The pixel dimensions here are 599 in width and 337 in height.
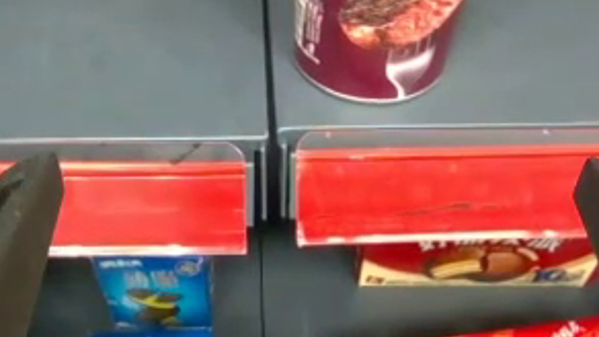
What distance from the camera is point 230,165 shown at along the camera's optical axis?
256mm

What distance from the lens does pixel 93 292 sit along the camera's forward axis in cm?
64.8

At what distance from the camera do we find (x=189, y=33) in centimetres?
32.6

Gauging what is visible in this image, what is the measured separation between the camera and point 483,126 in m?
0.27

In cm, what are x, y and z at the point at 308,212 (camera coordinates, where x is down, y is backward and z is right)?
(1.8, -26.5, 0.3)

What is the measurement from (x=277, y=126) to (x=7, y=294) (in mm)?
178

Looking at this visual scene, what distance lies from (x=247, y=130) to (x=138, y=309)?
37.3 cm

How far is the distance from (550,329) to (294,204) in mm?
354

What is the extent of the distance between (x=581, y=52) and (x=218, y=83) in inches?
6.33

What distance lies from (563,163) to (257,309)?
441 mm

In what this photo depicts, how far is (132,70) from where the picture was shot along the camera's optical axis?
0.31 metres

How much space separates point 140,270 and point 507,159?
377 millimetres

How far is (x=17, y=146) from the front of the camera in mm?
275

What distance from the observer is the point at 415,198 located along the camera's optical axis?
265 millimetres

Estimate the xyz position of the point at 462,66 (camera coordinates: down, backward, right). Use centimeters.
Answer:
(-4.3, -29.0, 6.9)

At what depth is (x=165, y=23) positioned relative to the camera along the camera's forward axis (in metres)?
0.33

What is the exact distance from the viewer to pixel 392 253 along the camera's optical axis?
644 millimetres

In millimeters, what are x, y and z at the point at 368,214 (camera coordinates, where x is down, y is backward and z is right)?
(19, -266, 26)
